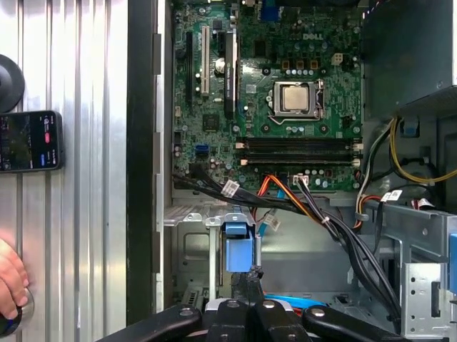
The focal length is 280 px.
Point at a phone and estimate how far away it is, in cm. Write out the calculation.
Position in the image: (31, 135)
Edges: (30, 112), (32, 171)
Span in pixels = √((32 − 30)² + (171 − 112)²) = 59 px
Actual span ≈ 7.8 cm
Depth = focal length × actual span / span in pixels = 280 × 7.8 / 59 = 37.0 cm
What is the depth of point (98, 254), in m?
0.383
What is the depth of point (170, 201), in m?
0.355
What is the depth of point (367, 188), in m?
0.370
